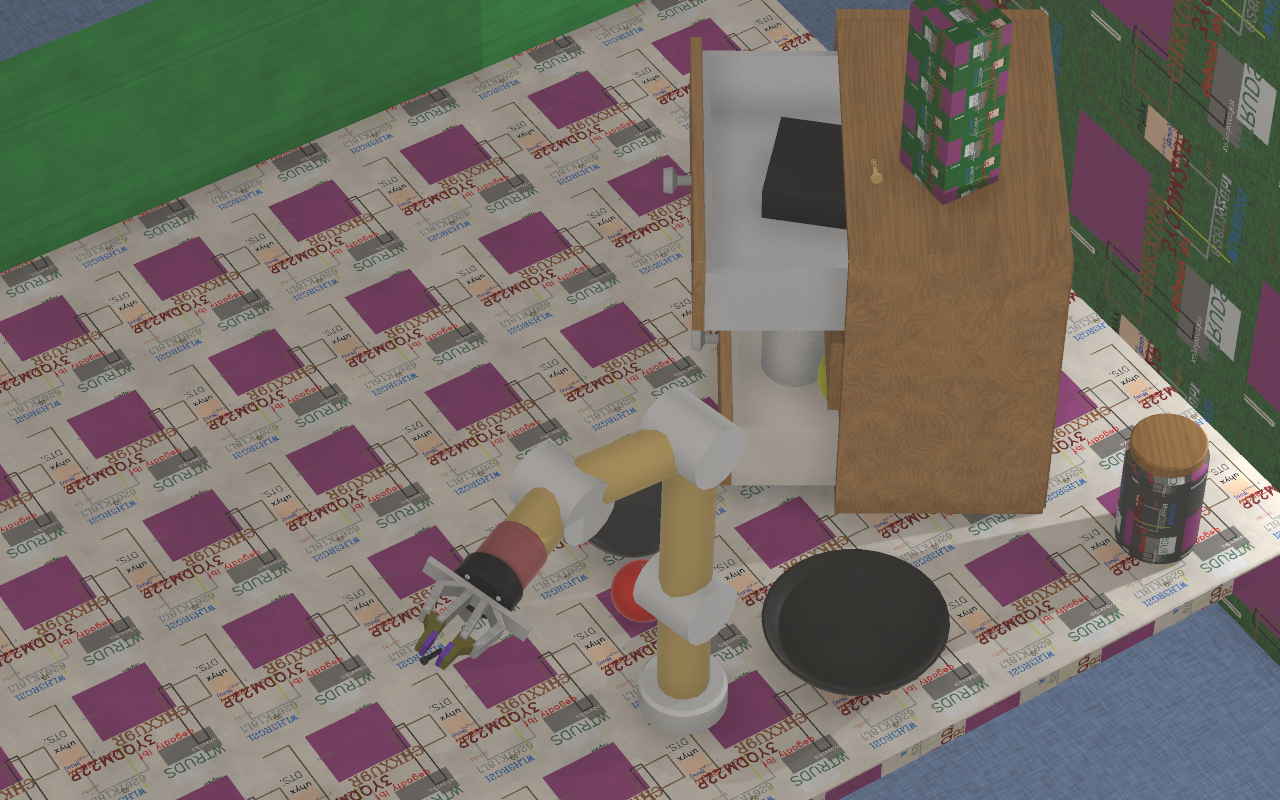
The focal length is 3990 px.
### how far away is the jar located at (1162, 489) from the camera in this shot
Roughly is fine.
398 cm

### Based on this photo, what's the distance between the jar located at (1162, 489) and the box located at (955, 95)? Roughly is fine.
47 cm

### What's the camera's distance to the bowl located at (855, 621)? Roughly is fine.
401 cm

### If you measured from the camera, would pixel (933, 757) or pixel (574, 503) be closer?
pixel (574, 503)

